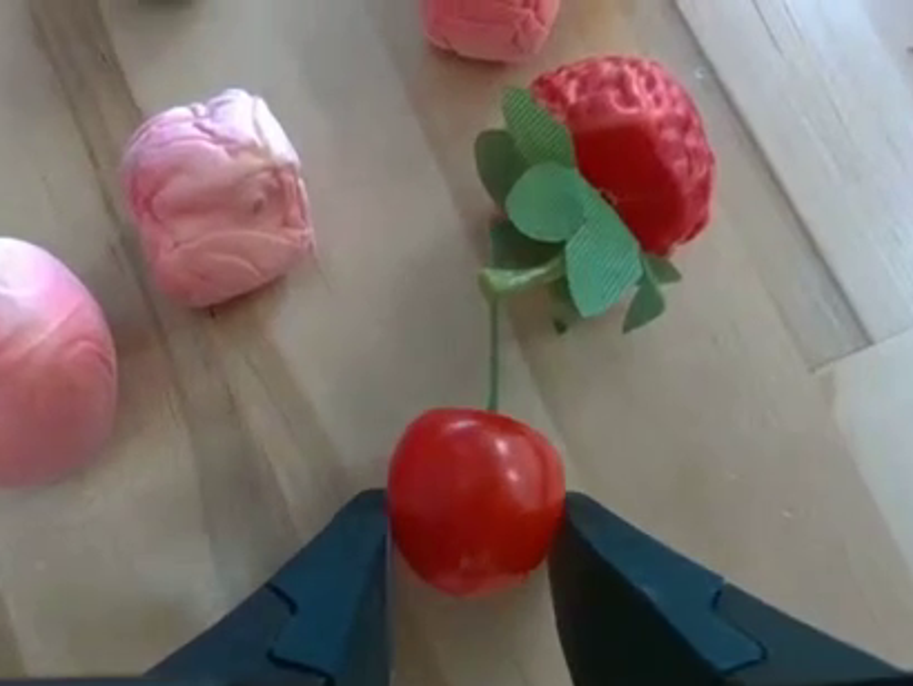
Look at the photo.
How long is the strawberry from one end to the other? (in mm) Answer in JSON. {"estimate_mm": 27}
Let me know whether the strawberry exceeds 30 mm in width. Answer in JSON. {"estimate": false}
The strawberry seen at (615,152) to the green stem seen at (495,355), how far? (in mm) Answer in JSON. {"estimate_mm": 36}
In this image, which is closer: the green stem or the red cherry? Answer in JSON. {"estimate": "red cherry"}
